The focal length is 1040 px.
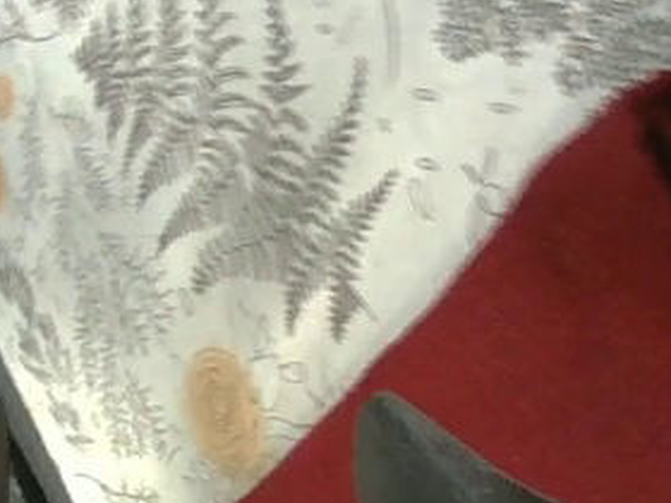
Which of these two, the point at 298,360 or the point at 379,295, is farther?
the point at 298,360

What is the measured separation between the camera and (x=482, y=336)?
0.21 metres

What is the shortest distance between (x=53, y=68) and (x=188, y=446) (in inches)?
5.76

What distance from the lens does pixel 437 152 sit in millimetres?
237

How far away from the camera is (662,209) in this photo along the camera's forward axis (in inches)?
6.97

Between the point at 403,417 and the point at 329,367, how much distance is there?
5.81 inches

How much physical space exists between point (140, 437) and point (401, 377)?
15.3 centimetres

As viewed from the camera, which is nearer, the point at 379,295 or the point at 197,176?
the point at 379,295

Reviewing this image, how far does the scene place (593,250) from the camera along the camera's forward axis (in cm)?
18.8

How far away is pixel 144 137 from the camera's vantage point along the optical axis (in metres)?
0.33

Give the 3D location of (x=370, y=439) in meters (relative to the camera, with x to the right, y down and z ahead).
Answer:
(0.004, 0.025, 0.138)

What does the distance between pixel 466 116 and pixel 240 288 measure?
97mm

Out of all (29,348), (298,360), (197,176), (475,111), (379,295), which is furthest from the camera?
(29,348)

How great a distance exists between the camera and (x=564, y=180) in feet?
0.62

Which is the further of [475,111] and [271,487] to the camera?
[271,487]

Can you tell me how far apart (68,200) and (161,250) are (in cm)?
6.6

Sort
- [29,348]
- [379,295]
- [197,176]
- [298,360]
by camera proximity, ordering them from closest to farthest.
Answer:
[379,295] → [298,360] → [197,176] → [29,348]

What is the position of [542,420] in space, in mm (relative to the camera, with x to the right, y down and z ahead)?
(38, 32, 201)

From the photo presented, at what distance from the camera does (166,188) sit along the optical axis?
0.32m

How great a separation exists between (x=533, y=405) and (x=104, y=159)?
7.76 inches

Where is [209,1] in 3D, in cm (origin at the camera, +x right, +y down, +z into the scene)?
(-3.6, -7.0, 29.2)

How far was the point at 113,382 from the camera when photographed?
1.190 feet

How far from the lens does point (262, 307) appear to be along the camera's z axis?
0.29m
